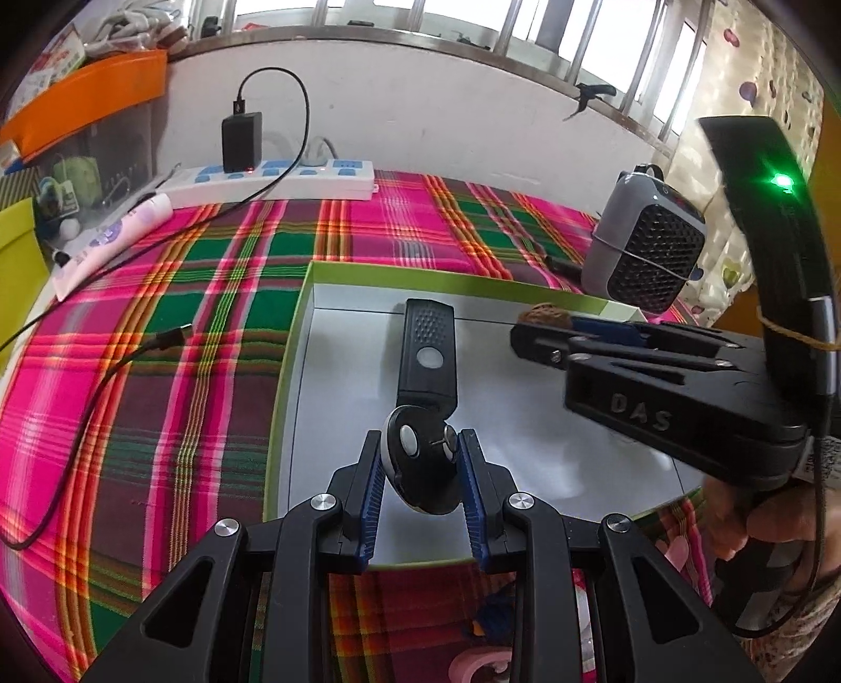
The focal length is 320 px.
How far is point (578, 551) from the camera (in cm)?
6.0
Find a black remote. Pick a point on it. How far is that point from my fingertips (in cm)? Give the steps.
Where the fingertips would meet: pixel (419, 441), depth ≈ 13.1 cm
Black remote: pixel (427, 382), depth ≈ 14.1 cm
Forward = object depth − fingertip depth = 14.1 − 13.1 = 1.0 cm
Right of the fingertips ≈ 0.3 cm
Down from the fingertips ≈ -2.4 cm
Total distance = √(forward² + right² + down²) = √(1.0² + 0.3² + (-2.4)²) = 2.6 cm
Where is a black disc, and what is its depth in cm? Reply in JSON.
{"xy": [421, 473], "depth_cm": 10.2}
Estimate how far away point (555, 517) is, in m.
0.068
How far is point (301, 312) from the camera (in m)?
0.147
